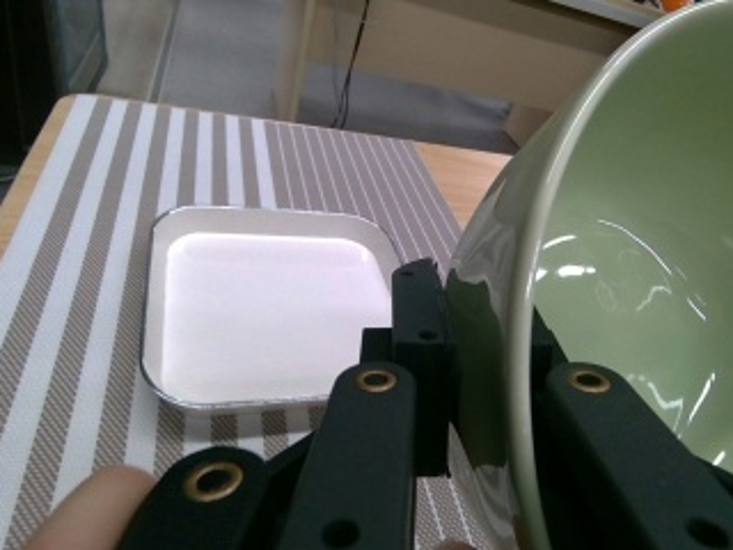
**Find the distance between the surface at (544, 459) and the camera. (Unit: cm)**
6.8

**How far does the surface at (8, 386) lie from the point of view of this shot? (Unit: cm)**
22.7

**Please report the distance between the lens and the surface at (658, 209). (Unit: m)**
0.156

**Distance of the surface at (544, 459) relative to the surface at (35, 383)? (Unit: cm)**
23.7

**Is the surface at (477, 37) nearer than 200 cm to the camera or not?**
yes

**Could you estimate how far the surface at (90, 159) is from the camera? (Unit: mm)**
364

